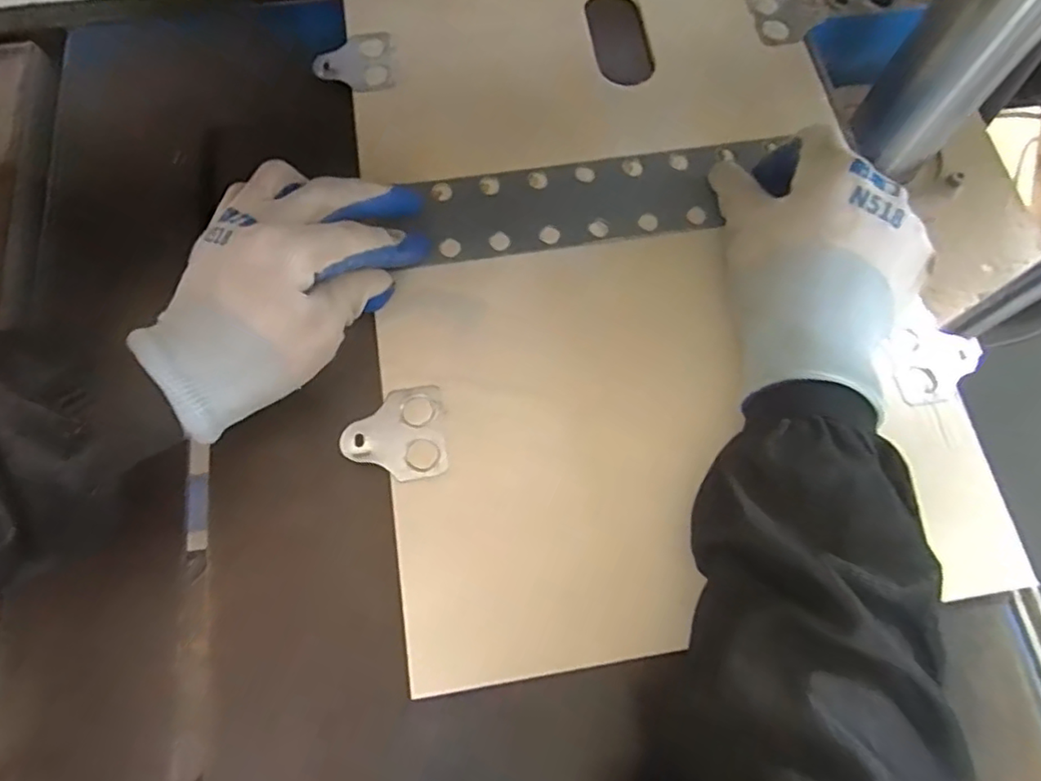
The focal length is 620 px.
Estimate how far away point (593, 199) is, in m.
0.369
